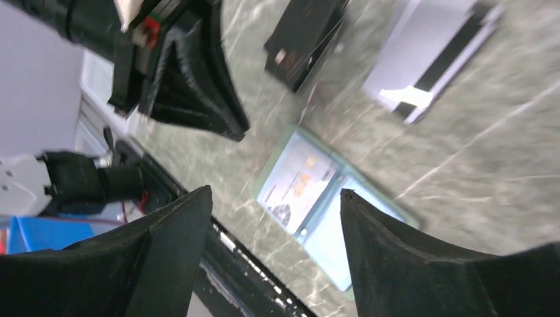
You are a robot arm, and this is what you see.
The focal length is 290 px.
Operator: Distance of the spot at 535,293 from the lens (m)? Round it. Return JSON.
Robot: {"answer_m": 0.04}
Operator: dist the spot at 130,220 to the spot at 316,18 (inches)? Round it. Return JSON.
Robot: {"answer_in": 19}
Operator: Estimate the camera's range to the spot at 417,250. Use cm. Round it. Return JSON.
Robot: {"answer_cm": 7}
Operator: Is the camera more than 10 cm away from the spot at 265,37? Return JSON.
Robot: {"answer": true}
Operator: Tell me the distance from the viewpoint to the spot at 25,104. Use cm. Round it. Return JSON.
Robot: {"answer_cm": 56}
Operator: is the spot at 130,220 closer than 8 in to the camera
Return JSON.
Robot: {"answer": false}
